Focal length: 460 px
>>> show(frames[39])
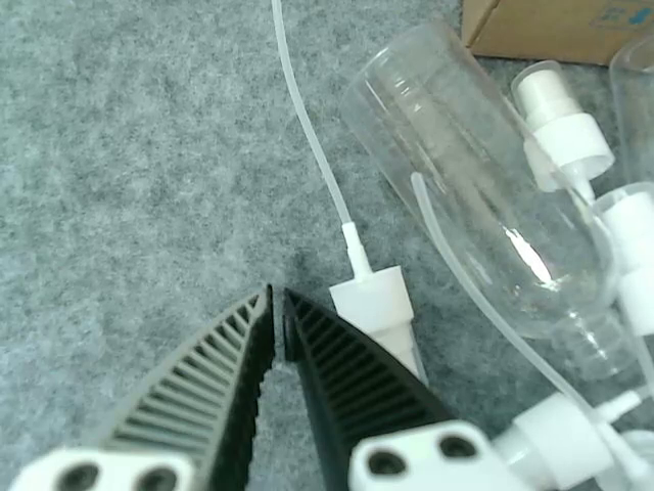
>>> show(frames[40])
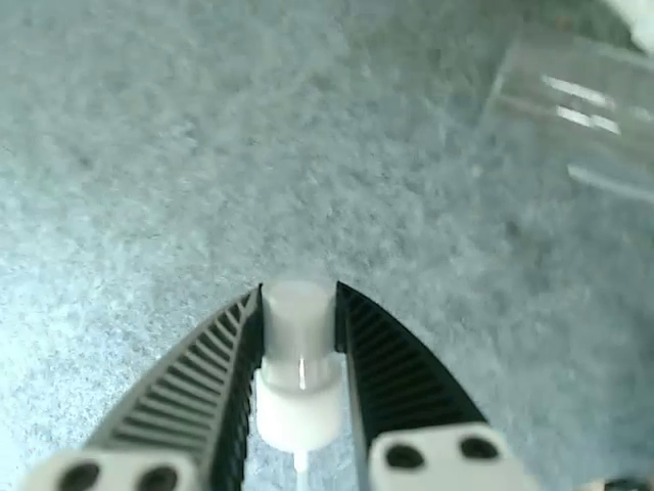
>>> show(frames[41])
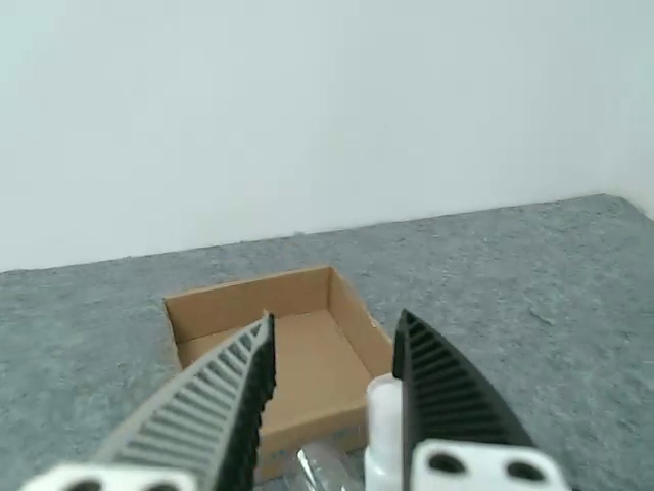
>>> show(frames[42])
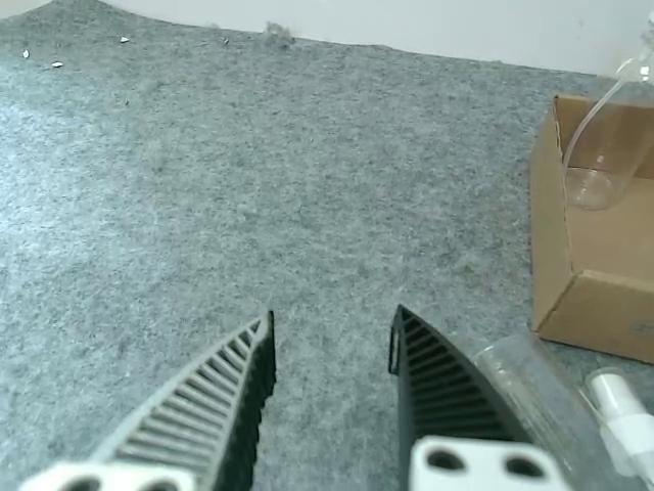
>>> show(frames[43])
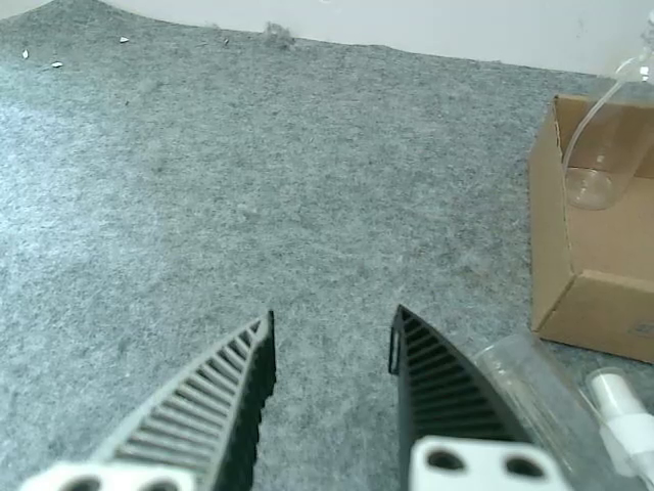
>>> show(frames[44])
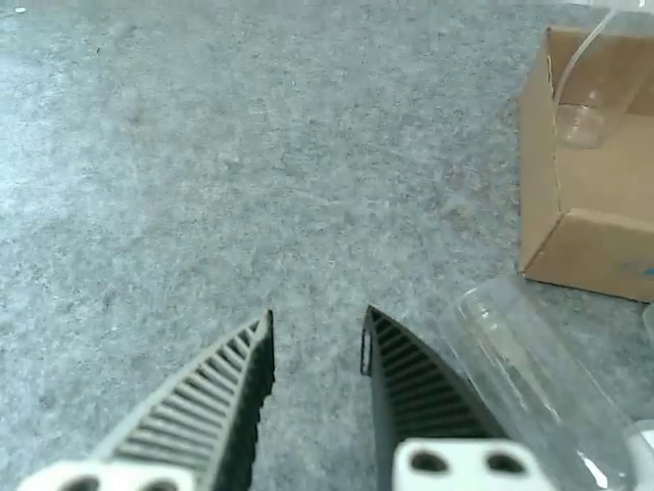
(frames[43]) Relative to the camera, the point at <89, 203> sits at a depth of 0.294 m.
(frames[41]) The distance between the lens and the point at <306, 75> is 0.464 m.
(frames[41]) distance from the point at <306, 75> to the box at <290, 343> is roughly 0.265 m
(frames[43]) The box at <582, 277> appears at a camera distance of 0.206 m.
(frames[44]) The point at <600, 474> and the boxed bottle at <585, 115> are 0.193 m apart.
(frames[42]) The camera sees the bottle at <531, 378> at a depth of 0.239 m.
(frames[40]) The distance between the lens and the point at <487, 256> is 0.222 m.
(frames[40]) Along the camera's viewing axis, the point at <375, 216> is 0.235 m out.
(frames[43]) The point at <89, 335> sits 0.237 m from the camera.
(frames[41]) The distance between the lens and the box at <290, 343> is 0.414 m.
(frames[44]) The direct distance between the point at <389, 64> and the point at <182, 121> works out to 0.136 m.
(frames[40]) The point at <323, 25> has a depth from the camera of 0.225 m.
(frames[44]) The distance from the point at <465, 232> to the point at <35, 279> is 0.210 m.
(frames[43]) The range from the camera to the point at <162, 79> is 0.384 m.
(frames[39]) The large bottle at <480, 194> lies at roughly 0.135 m from the camera.
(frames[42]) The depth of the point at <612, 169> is 0.318 m.
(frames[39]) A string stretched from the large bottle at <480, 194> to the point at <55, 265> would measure 0.132 m.
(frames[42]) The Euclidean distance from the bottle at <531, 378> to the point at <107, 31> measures 0.505 m.
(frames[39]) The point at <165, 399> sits 0.089 m from the camera.
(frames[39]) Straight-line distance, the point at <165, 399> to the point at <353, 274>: 0.071 m.
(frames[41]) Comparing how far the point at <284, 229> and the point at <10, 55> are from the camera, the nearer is the point at <10, 55>.
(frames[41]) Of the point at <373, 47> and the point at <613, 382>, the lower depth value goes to the point at <613, 382>.
